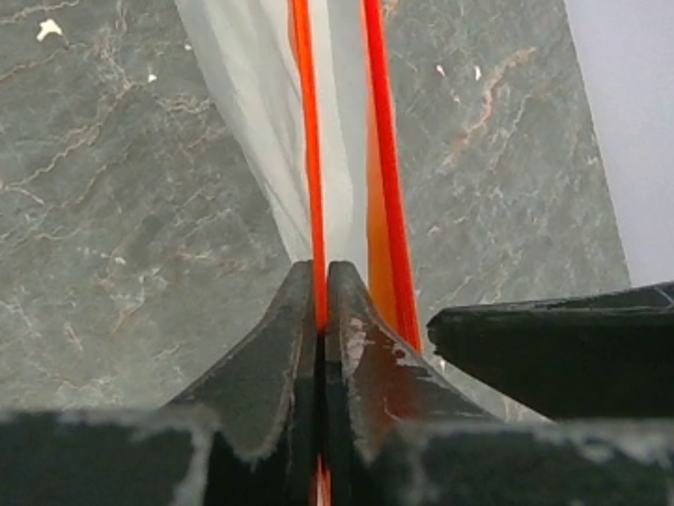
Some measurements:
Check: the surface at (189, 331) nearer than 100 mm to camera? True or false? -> False.
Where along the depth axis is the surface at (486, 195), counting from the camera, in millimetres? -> Looks like 487 mm.
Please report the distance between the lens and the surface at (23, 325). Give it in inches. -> Maybe 9.9 in.
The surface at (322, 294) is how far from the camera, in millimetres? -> I'd say 124 mm.
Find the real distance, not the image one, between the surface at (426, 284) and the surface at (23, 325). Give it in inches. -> About 9.3 in.
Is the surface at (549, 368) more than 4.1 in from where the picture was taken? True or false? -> True.
